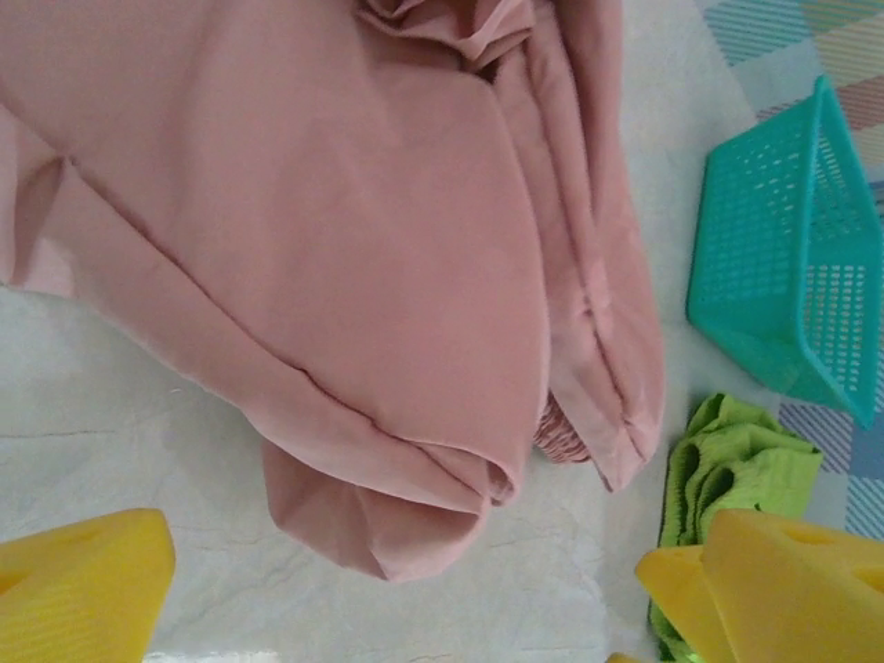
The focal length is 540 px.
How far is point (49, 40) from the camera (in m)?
0.180
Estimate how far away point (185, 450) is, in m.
0.210
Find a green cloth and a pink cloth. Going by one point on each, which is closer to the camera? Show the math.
Green cloth: at (718, 462), depth ≈ 48.5 cm
Pink cloth: at (318, 249), depth ≈ 19.6 cm
Depths: 19.6 < 48.5
Closer to the camera: pink cloth
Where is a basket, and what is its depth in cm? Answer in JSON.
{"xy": [789, 263], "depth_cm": 43.8}
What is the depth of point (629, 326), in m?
0.271
